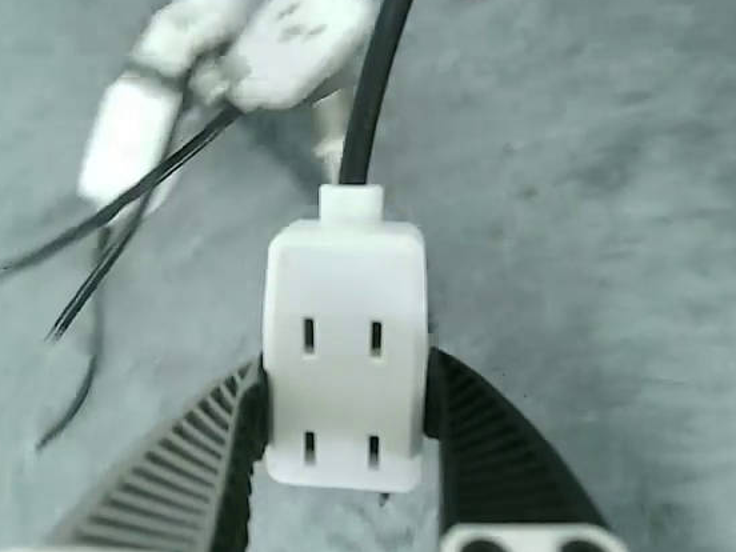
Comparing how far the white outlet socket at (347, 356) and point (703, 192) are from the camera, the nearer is the white outlet socket at (347, 356).
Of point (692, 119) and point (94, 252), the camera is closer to point (692, 119).
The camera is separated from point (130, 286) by 26.9 cm.
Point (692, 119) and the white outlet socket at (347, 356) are 17.4 cm apart.
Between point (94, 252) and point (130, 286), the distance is 2.2 cm.
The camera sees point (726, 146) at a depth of 22.1 cm.
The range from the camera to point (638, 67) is 22.0 cm.
